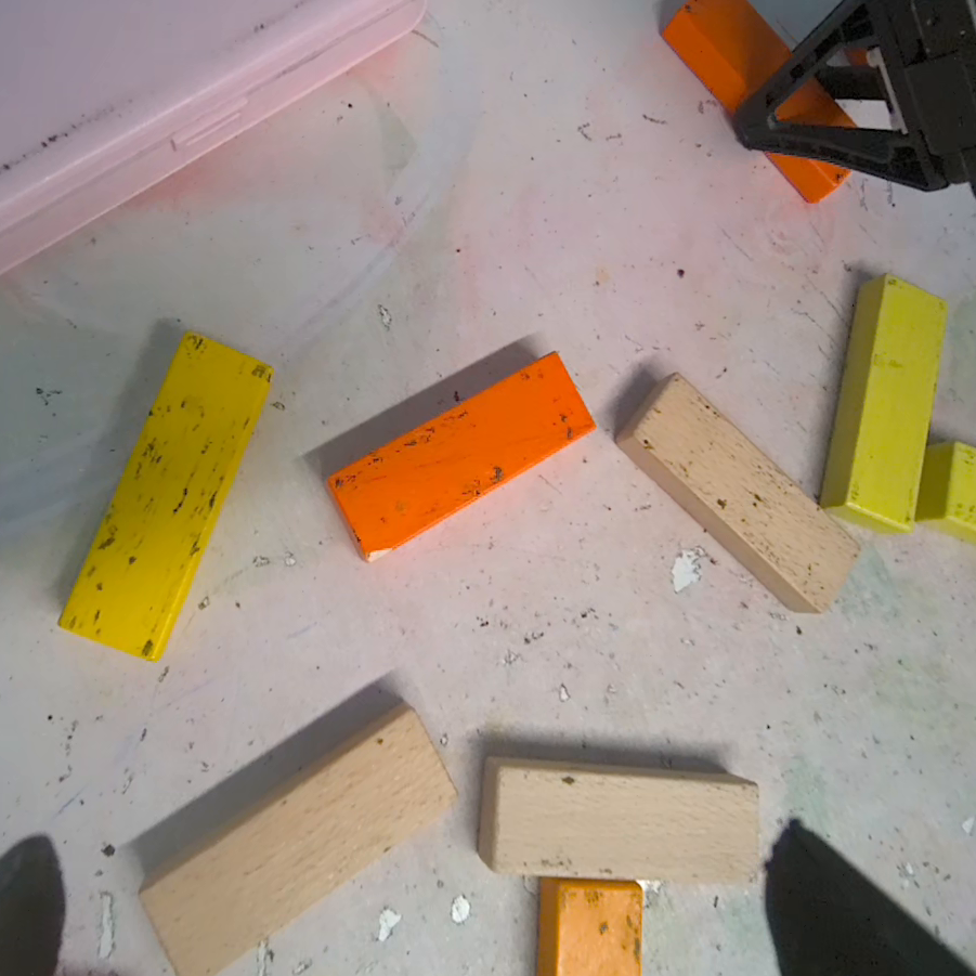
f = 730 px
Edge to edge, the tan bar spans 1.2 in.
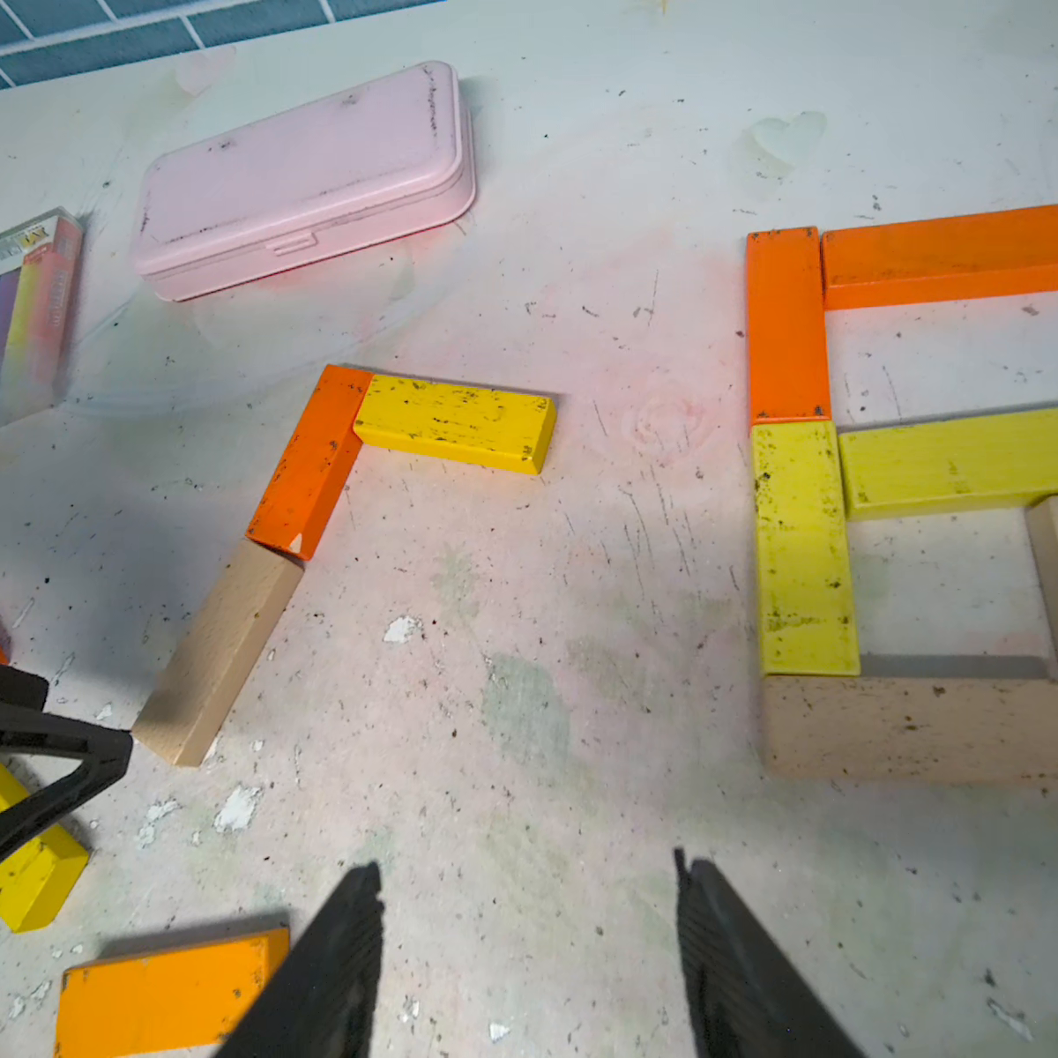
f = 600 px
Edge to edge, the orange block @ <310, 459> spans 1.3 in.
